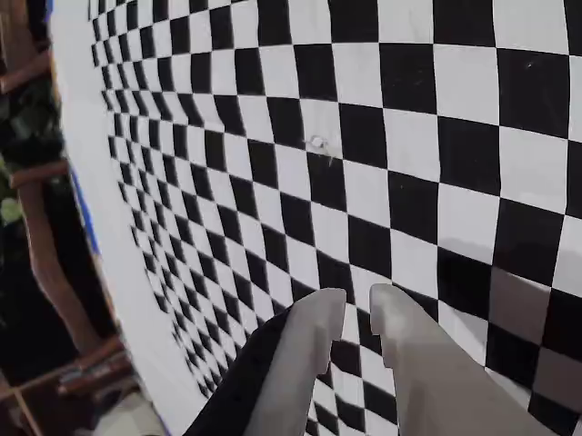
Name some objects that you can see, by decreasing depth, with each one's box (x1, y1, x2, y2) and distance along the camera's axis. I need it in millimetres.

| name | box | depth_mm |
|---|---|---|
| green leafy plant | [0, 75, 62, 271] | 850 |
| wooden chair | [10, 161, 101, 355] | 733 |

